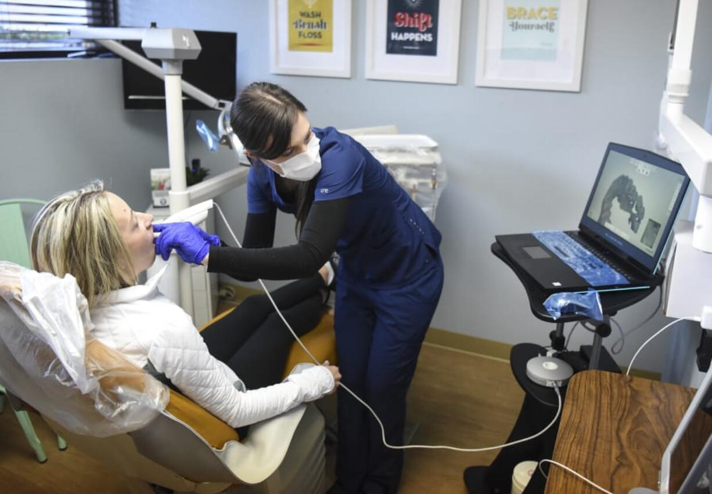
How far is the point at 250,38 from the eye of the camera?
109 inches

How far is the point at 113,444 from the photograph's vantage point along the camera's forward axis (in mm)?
1246

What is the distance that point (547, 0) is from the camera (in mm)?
2266

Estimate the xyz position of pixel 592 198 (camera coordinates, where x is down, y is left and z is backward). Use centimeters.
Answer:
(-14, -69, -192)

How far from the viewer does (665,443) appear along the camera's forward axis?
3.59 feet

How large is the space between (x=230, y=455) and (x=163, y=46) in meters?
1.20

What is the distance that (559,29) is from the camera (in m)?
2.28

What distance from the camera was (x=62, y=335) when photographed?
1.01 metres

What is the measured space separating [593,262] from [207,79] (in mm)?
1751

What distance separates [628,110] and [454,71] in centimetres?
63

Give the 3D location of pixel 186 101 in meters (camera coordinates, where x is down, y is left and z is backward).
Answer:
(-0.61, 0.72, -2.79)

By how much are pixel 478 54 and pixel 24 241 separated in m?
1.69

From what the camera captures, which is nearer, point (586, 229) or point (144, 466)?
point (144, 466)

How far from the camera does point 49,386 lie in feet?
3.59

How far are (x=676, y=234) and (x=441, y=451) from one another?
4.26ft

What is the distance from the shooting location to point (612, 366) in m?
1.79

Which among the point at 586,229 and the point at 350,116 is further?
the point at 350,116

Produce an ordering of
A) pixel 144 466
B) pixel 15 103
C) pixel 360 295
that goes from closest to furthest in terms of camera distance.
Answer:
pixel 144 466 → pixel 360 295 → pixel 15 103

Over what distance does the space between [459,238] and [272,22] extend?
117 centimetres

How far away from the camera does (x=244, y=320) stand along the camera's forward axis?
1.82 m

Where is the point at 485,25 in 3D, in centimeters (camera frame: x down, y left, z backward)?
(-80, -47, -237)

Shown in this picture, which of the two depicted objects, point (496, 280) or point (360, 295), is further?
point (496, 280)

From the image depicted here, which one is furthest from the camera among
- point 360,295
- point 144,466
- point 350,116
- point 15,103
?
point 350,116
